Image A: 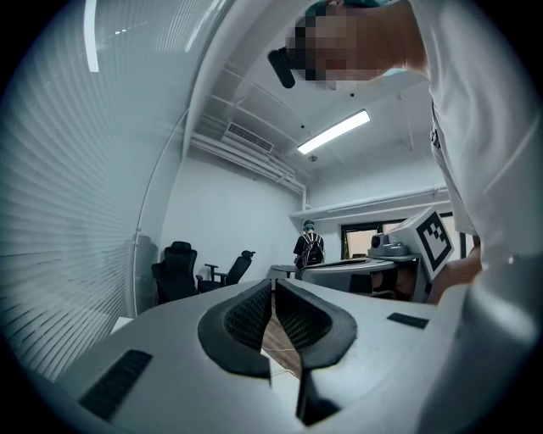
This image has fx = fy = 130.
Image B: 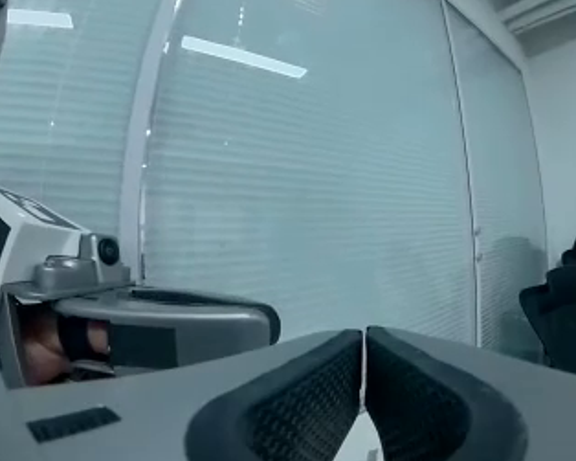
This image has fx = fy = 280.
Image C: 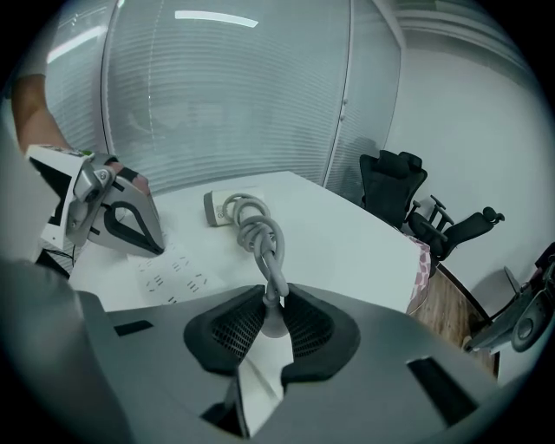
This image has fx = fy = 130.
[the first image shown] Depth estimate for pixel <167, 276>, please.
3.1 feet.
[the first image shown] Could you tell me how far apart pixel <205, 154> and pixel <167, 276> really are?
7.6 feet.
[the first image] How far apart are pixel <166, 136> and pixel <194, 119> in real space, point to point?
3.2 feet.
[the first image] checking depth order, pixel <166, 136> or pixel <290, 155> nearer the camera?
Pixel <166, 136>.
